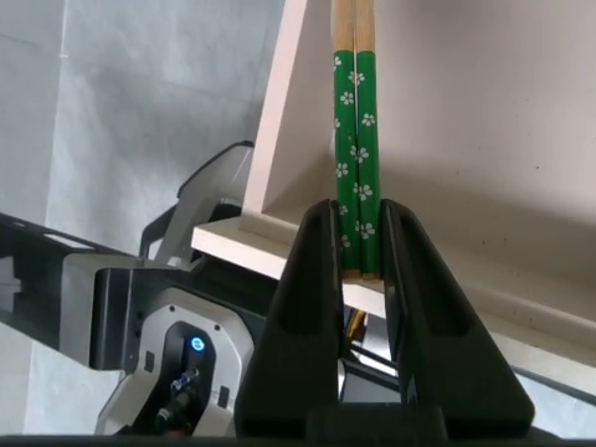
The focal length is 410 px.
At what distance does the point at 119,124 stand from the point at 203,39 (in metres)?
0.304

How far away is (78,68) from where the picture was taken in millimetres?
1026

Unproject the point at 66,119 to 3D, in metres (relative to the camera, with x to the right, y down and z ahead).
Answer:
(-0.589, -0.265, 1.075)

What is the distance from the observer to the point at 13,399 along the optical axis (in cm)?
128.4

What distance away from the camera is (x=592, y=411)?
66.7cm

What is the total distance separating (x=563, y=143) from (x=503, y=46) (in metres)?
0.107

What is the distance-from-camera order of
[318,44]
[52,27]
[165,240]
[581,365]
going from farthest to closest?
1. [52,27]
2. [165,240]
3. [318,44]
4. [581,365]

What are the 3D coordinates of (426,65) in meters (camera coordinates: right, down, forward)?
(0.128, -0.157, 0.392)

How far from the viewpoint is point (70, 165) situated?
1.107 meters

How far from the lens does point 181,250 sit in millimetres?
693

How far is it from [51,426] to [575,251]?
60.29 inches

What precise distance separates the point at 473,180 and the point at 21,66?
1.040 m

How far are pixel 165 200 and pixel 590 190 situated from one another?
34.77 inches

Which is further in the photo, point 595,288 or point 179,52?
point 179,52

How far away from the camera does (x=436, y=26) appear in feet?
1.234

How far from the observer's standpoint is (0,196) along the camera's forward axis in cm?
103.0

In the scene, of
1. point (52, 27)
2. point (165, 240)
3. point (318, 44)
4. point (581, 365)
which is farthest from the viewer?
point (52, 27)

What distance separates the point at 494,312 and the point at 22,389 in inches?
58.77

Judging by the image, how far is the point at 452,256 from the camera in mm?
384

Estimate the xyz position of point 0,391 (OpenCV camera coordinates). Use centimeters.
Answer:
(-86.0, 49.0, 123.8)

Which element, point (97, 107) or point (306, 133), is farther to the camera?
point (97, 107)

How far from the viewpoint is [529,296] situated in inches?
11.03

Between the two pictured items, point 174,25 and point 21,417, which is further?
point 21,417
